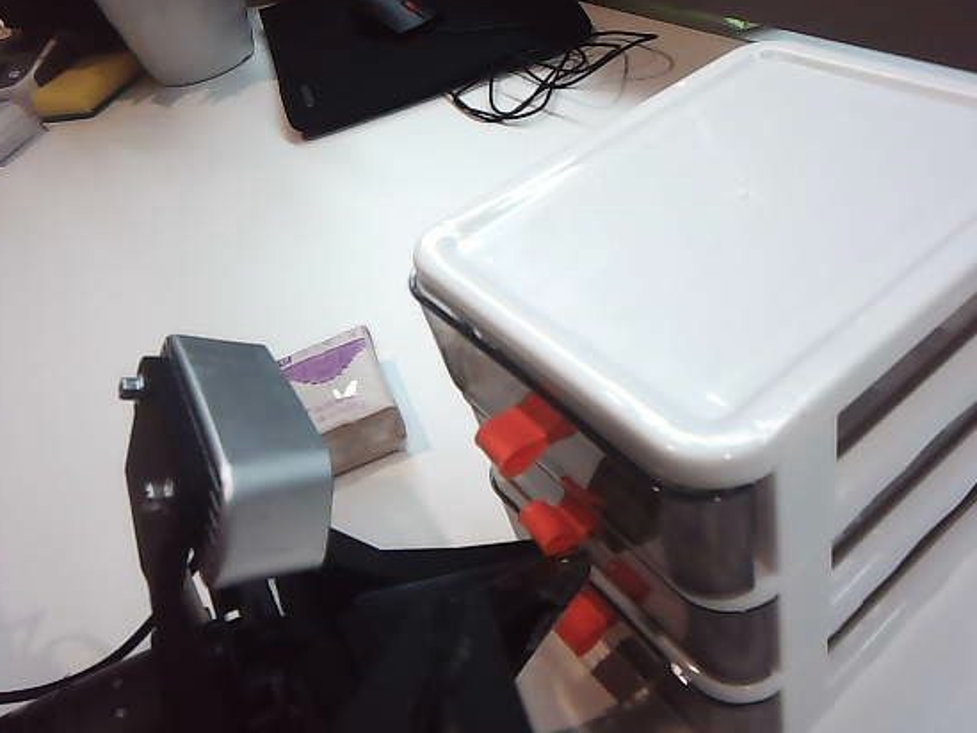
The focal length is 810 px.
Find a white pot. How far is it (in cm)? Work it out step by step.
Position in the image: (178, 13)
Edges: (120, 32), (243, 1)
Size in pixels = √((243 - 120)² + (32 - 1)²) = 127 px
Physical size ≈ 12.6 cm
Depth = focal length · physical size / size in pixels = 810 · 12.6 / 127 = 80.4 cm
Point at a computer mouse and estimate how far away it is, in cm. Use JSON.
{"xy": [385, 4], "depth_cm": 79.6}
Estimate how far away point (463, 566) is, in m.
0.230
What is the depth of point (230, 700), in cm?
18.2
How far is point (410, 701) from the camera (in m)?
0.079
